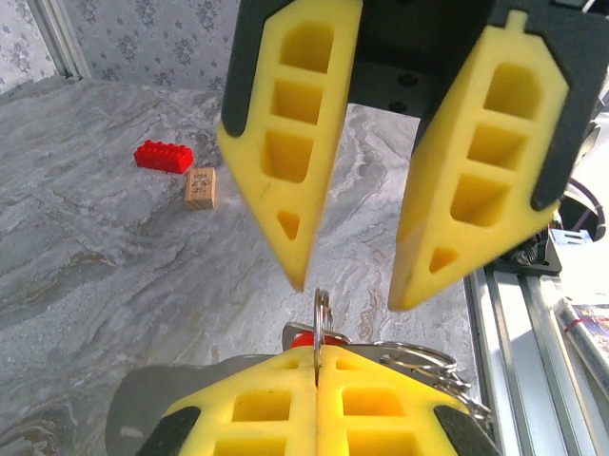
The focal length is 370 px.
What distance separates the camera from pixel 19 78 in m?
0.659

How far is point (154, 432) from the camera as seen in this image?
0.058 meters

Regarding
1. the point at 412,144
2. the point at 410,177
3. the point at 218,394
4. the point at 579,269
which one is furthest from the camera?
the point at 412,144

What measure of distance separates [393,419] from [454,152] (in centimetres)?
5.3

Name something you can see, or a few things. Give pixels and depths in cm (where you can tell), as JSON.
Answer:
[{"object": "keyring", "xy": [322, 318]}, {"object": "worktop", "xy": [114, 247], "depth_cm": 36.7}]

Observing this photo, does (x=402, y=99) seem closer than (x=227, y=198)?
Yes

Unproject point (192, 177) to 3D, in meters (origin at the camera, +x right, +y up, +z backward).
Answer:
(-0.134, 0.060, -0.431)

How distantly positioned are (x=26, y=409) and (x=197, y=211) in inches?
8.78

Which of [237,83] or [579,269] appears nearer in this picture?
[237,83]

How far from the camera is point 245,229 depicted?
1.276ft

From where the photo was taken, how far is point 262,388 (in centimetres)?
7.1

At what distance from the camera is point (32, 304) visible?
1.037ft

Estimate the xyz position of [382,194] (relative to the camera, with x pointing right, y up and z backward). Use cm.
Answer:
(8.5, 4.0, -43.6)

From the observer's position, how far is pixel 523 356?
289 mm

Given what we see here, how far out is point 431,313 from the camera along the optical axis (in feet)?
1.040

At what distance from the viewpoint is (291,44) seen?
0.267ft

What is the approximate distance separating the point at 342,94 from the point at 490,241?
4.4 centimetres

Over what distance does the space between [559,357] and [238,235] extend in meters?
0.299
